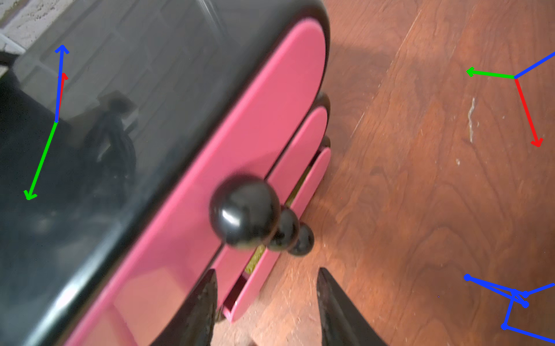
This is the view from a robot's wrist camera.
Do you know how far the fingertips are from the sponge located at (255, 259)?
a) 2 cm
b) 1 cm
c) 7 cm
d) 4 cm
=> c) 7 cm
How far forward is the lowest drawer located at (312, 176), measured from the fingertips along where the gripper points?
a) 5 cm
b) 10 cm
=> b) 10 cm
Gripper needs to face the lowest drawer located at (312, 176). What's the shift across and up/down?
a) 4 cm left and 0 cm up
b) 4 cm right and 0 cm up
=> b) 4 cm right and 0 cm up
